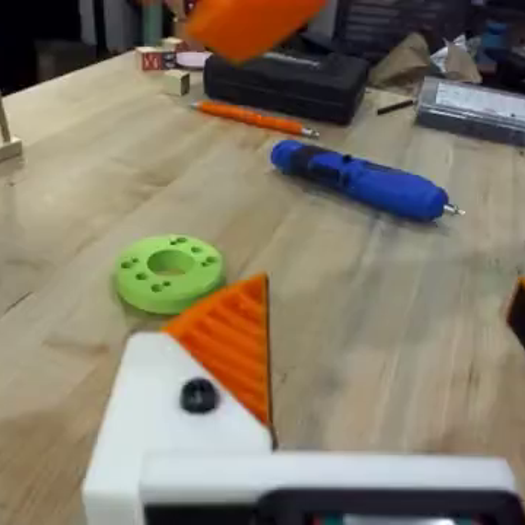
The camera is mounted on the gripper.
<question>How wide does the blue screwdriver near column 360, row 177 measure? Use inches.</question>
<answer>2 inches.</answer>
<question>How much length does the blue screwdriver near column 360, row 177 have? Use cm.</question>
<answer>22 centimeters.</answer>
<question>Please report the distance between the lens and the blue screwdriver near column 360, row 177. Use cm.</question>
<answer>57 centimeters.</answer>
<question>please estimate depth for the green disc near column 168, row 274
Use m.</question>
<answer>0.44 meters.</answer>
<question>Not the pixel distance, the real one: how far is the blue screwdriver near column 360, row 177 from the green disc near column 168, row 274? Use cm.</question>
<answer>24 centimeters.</answer>
